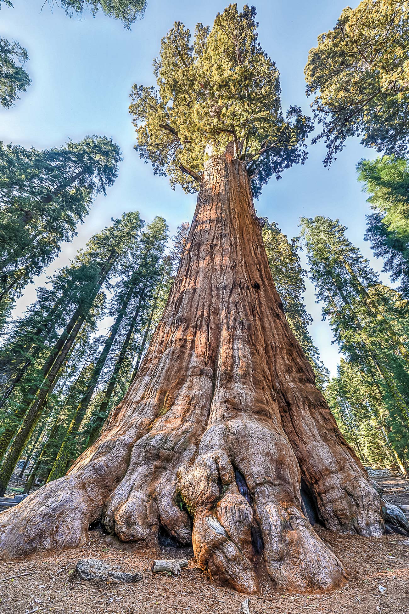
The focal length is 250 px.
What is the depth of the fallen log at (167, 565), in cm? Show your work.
Edges: (151, 568), (187, 566)
Actual size ≈ 27.3 cm
Size in the image = √((187 - 151)² + (568 - 566)²) = 36 px
Distance from the camera = focal length × actual size / size in the image = 250 × 27.3 / 36 = 189.6 cm
